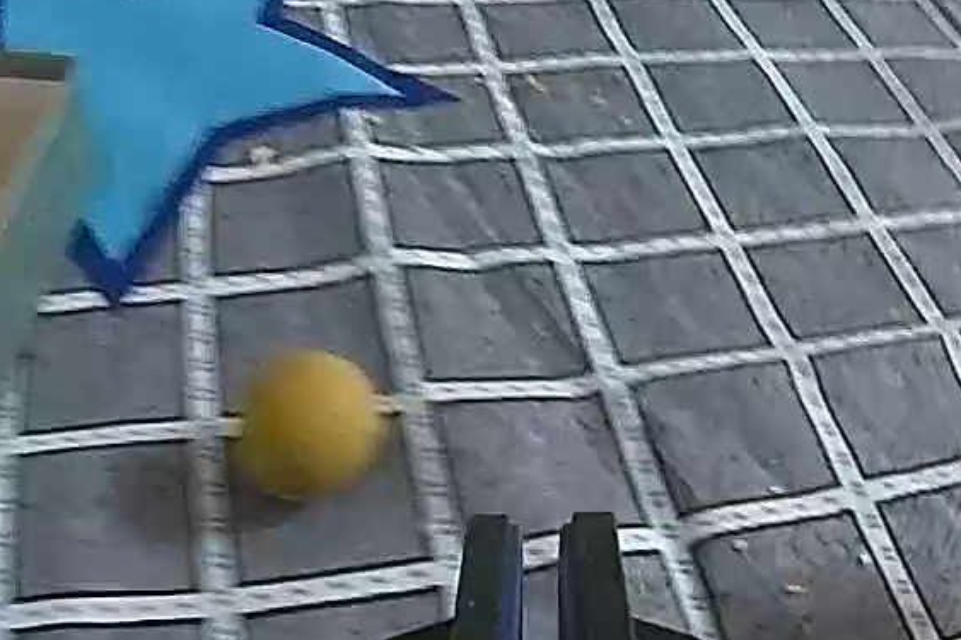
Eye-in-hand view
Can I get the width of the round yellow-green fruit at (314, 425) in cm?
2.6 centimetres
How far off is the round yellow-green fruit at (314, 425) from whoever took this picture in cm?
18.2 centimetres
